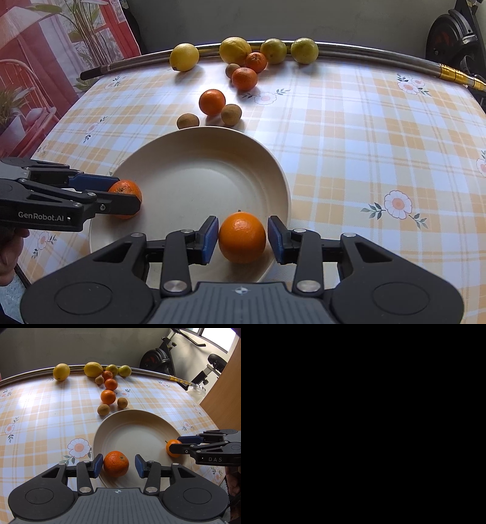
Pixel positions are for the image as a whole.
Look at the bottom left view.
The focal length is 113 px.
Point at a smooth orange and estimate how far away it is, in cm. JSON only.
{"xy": [173, 455], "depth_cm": 20.2}
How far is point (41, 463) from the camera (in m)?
0.15
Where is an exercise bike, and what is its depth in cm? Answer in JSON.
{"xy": [158, 358], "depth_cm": 100.3}
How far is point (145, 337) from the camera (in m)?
1.06
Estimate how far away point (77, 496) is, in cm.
5.6
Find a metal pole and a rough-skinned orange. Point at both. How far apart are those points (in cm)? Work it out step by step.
Metal pole: at (143, 371), depth ≈ 44.0 cm
Rough-skinned orange: at (116, 463), depth ≈ 13.2 cm
Offset across the image ≈ 31.6 cm
Depth offset = 44.0 - 13.2 = 30.8 cm
Distance = √(offset across the image² + depth offset²) = √(31.6² + 30.8²) = 44.1 cm
